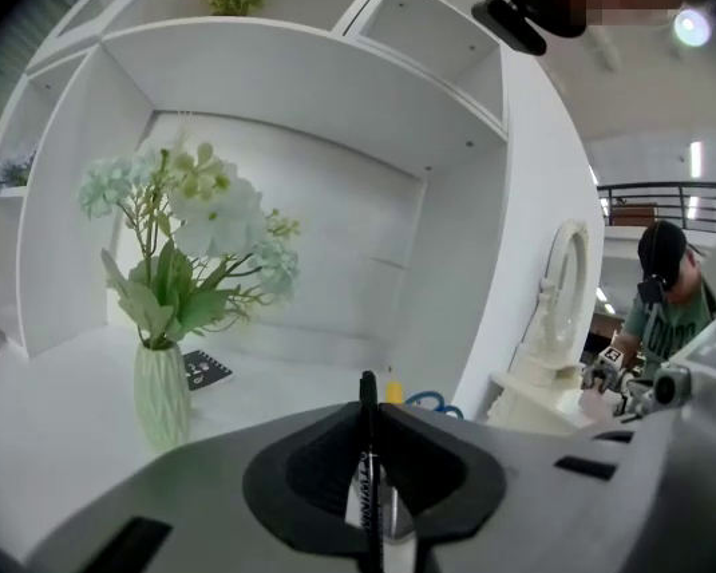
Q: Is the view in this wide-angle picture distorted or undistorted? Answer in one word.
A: Distorted
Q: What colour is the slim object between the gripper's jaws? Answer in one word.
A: Black
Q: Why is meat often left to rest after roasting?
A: Resting helps the meat keep more of its juices when it is cut.
Q: Tell me which of the spot seen at (x=370, y=463) and the small dark notebook seen at (x=204, y=370) is more distant from the lens.
A: The small dark notebook
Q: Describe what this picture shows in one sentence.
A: A gripper's camera looks into a white shelf unit with a pale green vase of artificial-looking flowers and a small dark notebook, while a person in a dark cap and green shirt is at the right.
Q: Does the camera see the spot at pixel (x=458, y=256) from a shorter distance than the spot at pixel (x=439, y=198)? True or false?
A: True
